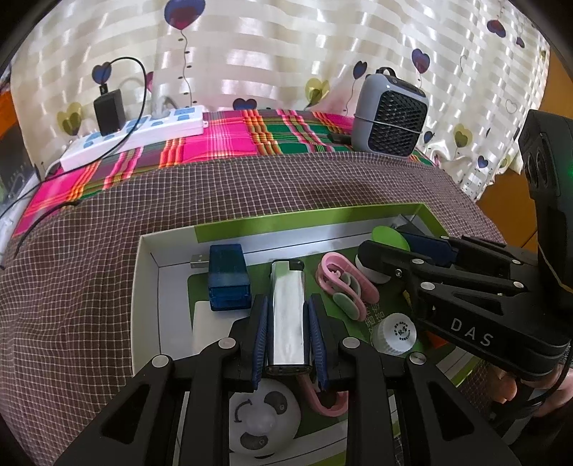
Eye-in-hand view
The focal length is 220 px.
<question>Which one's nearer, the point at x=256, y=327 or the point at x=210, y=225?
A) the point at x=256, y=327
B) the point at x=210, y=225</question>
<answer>A</answer>
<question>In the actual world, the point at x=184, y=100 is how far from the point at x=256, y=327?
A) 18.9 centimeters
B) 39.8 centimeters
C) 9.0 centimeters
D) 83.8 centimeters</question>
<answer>B</answer>
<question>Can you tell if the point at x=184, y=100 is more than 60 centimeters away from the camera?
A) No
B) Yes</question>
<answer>A</answer>
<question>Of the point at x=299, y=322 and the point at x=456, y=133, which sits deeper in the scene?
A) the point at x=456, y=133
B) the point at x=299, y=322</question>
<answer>A</answer>
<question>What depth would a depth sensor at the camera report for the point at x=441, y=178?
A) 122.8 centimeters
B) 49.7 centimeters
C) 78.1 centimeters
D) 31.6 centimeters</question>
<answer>D</answer>
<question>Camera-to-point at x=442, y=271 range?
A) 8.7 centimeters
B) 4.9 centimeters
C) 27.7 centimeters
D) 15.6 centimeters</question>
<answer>A</answer>
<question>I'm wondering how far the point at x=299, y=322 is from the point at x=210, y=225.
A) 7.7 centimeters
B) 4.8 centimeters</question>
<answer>A</answer>
